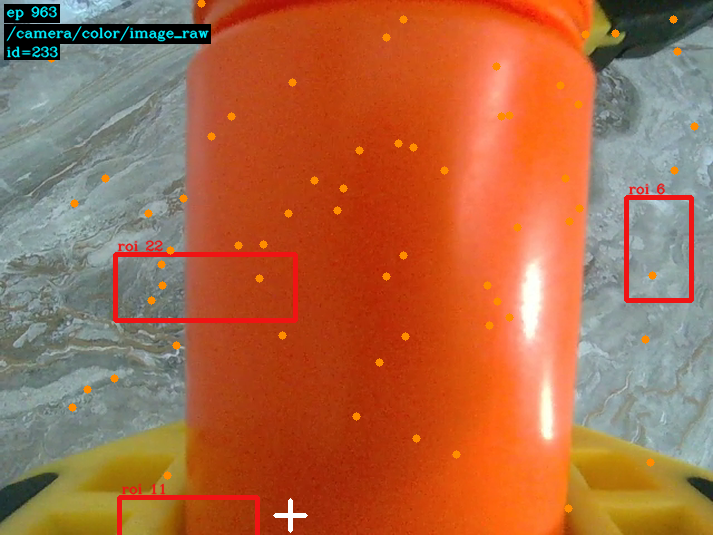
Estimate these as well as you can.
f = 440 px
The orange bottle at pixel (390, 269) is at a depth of 4.7 centimeters.
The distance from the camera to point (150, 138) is 30.0 centimeters.
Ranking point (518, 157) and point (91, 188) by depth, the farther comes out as point (91, 188).
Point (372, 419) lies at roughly 4.8 centimeters from the camera.
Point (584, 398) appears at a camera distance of 22.5 centimeters.
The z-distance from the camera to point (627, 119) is 35.0 centimeters.
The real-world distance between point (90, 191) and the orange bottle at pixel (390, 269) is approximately 28.8 centimeters.
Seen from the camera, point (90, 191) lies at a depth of 27.2 centimeters.
